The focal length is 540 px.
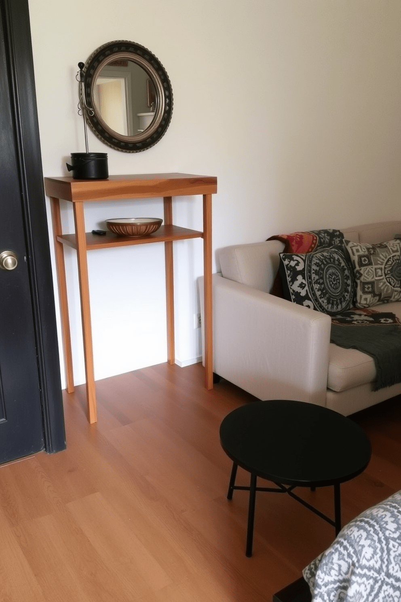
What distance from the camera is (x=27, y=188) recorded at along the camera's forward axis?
6.59ft

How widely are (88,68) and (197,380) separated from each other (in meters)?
1.63

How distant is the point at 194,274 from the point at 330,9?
169 cm

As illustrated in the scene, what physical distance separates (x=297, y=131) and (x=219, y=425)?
178 centimetres

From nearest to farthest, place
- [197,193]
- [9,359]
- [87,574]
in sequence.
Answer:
[87,574] < [9,359] < [197,193]

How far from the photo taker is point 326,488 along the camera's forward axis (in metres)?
2.04

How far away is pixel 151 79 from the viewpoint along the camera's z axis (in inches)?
102

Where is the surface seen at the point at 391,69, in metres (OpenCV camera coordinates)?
(1.24, -1.49, 3.47)

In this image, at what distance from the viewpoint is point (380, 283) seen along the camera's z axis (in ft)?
9.68

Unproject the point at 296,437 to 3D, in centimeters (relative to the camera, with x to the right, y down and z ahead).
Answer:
(29, 42, 165)

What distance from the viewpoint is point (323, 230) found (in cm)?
309

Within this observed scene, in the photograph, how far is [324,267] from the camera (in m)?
2.78

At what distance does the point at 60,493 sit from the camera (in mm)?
1995

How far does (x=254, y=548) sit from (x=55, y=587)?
0.62 m

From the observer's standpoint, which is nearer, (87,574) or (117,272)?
(87,574)

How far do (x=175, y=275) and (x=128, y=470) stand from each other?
3.92 ft

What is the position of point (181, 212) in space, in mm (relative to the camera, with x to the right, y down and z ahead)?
(-104, -479, 2918)

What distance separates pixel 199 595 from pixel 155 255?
177cm

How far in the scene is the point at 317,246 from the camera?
2984mm

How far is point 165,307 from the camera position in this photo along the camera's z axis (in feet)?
9.94

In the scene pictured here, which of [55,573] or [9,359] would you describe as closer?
[55,573]

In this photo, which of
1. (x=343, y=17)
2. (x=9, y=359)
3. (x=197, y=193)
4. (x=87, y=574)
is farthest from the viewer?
(x=343, y=17)
